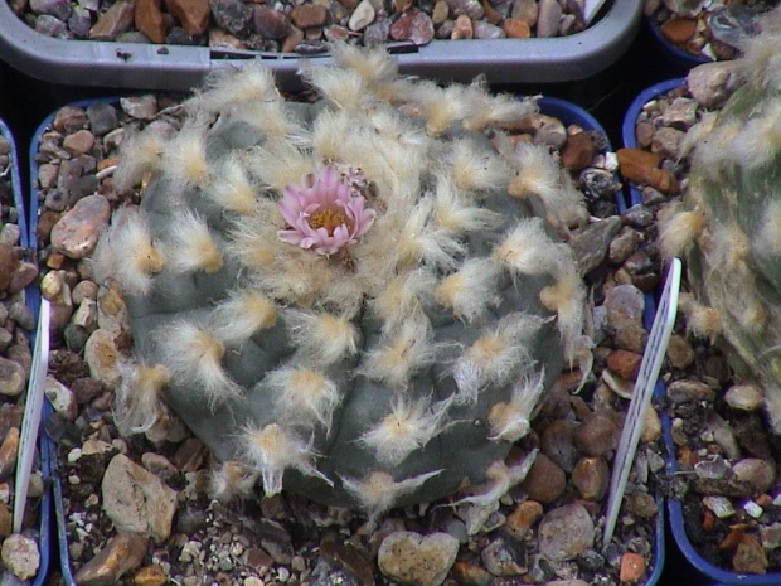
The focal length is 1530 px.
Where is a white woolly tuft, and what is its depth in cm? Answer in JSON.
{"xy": [566, 301], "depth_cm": 31.8}
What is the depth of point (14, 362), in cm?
35.6
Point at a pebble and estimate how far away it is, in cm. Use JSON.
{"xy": [137, 499], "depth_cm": 34.1}
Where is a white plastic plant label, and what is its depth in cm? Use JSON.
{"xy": [643, 397], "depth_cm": 31.0}
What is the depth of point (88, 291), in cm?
37.0
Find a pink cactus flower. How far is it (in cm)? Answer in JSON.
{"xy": [324, 213], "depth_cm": 29.7}
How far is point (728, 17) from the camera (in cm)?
42.6
